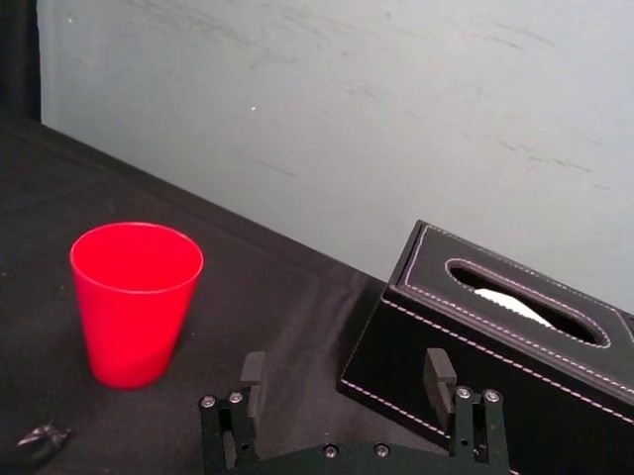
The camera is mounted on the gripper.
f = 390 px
Q1. Find the true width of the red cup. Roughly is fine.
A1. Approximately 0.06 m

Q2. How long does the red cup measure from end to end? Roughly is fine.
A2. Approximately 0.09 m

Q3. The red cup — depth? Roughly is fine.
A3. Approximately 0.18 m

